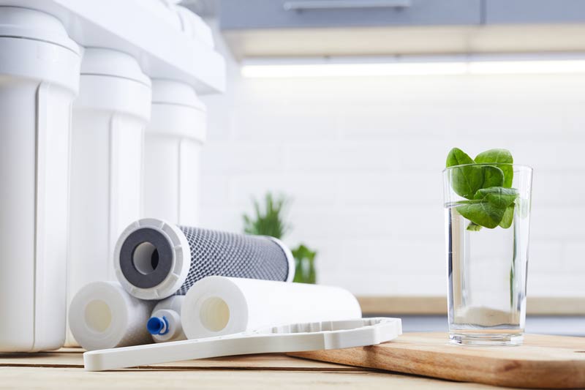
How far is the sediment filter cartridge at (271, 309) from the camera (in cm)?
71.7
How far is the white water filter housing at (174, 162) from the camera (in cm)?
106.2
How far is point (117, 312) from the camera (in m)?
0.77
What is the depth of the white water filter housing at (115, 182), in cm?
88.0
